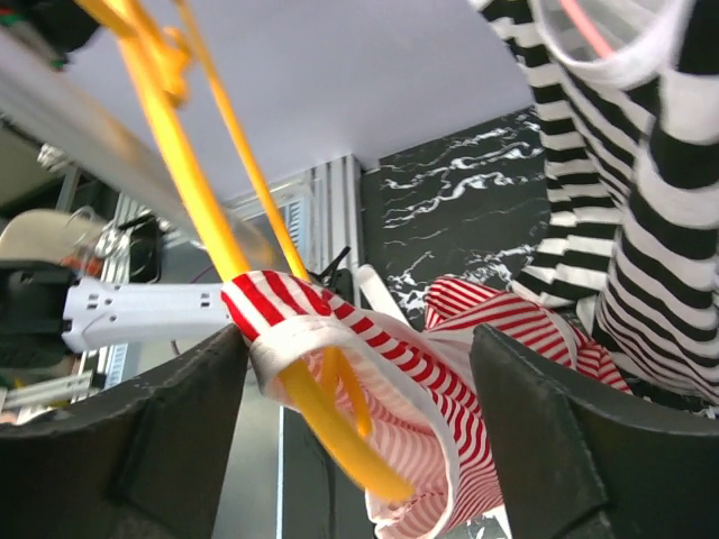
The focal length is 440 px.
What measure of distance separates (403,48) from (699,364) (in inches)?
19.04

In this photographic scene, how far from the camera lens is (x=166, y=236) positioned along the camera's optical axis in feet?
2.823

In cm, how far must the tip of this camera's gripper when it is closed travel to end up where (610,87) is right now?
14.7

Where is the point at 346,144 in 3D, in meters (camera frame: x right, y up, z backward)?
(-0.028, 0.208, -0.705)

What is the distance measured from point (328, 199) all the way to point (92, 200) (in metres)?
2.288

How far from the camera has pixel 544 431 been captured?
0.284 feet

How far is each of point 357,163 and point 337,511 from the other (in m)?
0.509

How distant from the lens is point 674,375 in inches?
12.46

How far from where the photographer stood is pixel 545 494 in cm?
8.7

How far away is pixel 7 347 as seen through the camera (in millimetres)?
382

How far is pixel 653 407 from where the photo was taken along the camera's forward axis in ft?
0.247

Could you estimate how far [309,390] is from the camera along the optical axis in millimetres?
131

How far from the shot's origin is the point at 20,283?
39.7cm

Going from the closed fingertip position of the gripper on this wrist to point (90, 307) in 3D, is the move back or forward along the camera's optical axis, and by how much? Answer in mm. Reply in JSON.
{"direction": "forward", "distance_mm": 257}

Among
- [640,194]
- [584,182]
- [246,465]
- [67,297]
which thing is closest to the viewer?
[640,194]

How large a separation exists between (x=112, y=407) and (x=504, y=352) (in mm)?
88

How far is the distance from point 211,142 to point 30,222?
82.3 centimetres

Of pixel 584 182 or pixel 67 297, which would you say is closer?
pixel 67 297

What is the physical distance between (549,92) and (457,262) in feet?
0.795

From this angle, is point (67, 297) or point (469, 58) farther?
point (469, 58)

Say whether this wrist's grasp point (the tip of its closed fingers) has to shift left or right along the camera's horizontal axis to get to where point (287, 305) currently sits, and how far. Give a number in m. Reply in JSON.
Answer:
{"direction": "left", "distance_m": 0.021}

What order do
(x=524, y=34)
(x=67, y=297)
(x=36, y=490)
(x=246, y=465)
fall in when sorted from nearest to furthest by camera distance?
(x=36, y=490)
(x=524, y=34)
(x=67, y=297)
(x=246, y=465)

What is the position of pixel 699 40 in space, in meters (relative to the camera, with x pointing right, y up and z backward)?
(0.079, 0.055, -0.103)

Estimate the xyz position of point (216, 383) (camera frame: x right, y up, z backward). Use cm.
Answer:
(-3.8, -2.8, -11.3)

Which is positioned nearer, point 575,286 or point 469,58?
point 575,286

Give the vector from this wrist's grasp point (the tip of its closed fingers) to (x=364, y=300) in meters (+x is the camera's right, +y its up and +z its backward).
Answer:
(0.003, -0.016, -0.449)

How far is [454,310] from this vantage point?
50.1 centimetres
